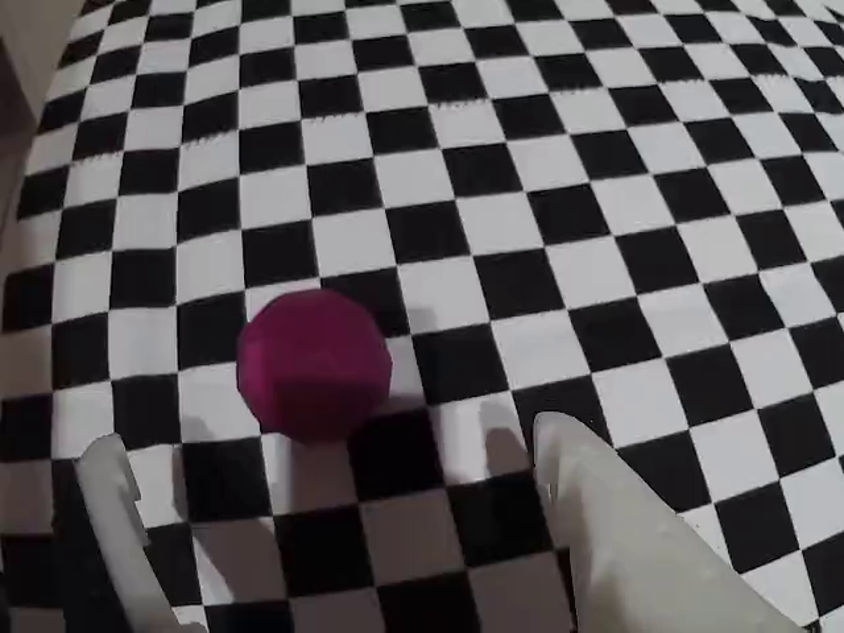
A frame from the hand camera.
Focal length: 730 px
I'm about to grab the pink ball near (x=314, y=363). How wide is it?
3.3 cm
